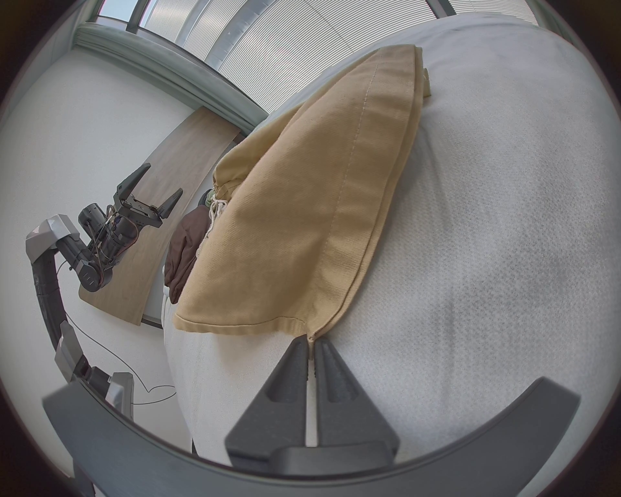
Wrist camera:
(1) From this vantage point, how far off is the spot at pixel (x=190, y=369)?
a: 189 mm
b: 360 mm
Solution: a
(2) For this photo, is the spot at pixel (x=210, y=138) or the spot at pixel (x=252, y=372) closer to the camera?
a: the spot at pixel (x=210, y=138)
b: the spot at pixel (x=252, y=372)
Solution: b
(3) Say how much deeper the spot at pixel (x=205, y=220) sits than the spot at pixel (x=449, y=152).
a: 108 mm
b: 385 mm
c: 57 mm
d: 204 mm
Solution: b
